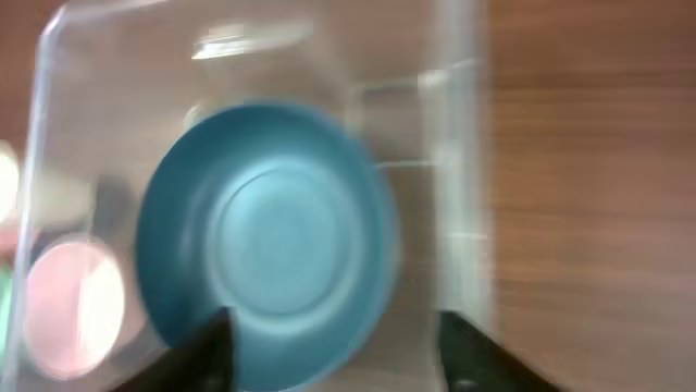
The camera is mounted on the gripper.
Fingertips to the container seen at (148, 63), what's the distance? A rough figure will do. Tell me briefly. 40 centimeters, roughly.
left/right distance from the fingertips to the blue bowl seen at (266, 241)
A rough figure will do. Tell me briefly. Roughly 7 centimeters to the left for the blue bowl.
how far forward along the approach axis is the blue bowl relative to the finger tips
A rough figure will do. Tell me briefly. Still 19 centimeters.
